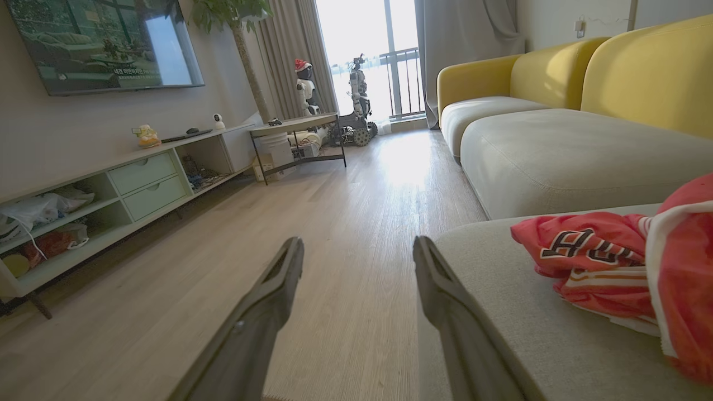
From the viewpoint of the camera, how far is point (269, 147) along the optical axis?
7.785 feet

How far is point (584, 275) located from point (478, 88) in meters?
2.807

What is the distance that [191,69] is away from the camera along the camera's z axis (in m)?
2.317

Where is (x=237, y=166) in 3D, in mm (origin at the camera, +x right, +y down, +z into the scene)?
(-983, -277, 2280)

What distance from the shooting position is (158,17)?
81.32 inches

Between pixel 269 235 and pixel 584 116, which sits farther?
pixel 269 235

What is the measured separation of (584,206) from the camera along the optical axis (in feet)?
1.903

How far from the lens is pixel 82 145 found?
1.579m

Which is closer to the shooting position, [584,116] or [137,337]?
[137,337]

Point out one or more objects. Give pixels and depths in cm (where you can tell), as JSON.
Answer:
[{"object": "low cabinet", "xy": [110, 195], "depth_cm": 143.9}, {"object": "seat", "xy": [501, 289], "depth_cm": 33.7}, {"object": "side table", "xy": [290, 138]}, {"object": "window", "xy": [378, 37]}]

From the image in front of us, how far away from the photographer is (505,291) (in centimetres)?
33.3

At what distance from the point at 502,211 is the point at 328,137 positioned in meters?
3.082

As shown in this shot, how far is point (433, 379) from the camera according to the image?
0.984ft

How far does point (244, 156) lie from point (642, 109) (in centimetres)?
244.5

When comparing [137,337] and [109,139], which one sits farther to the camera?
[109,139]

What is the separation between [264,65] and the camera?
3.529 meters

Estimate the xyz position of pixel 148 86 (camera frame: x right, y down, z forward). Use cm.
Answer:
(-148.2, -81.2, 194.2)

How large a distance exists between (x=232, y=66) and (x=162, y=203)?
1.920 metres
